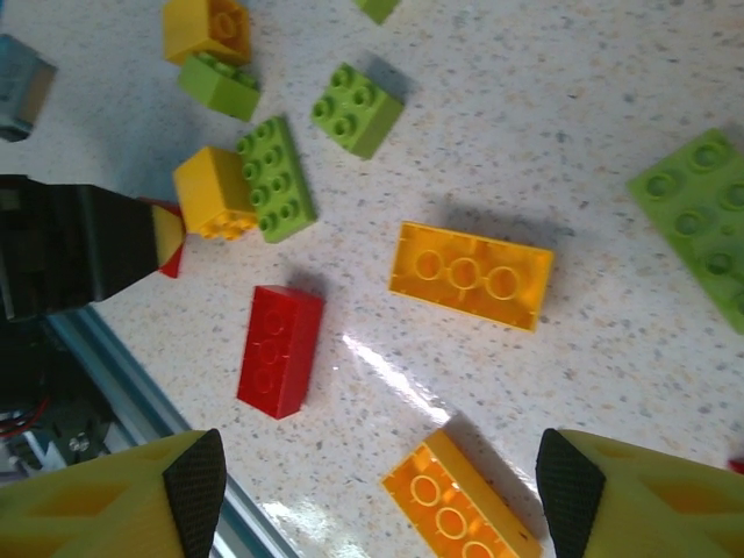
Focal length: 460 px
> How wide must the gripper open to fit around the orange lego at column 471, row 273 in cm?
around 3.1 cm
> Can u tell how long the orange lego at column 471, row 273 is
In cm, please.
around 6.4 cm
